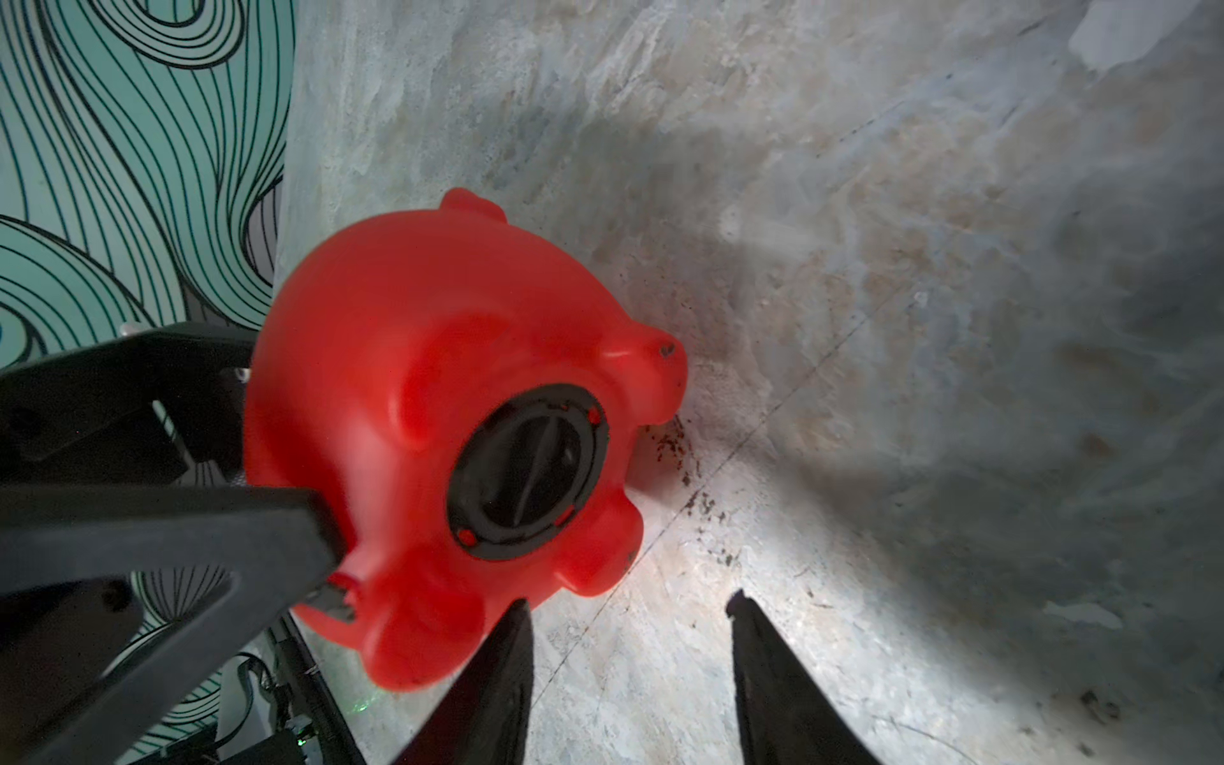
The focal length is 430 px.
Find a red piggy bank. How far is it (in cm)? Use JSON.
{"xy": [456, 386], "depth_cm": 8.1}
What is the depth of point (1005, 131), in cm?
9.9
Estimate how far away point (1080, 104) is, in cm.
9.2
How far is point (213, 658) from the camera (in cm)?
7.8
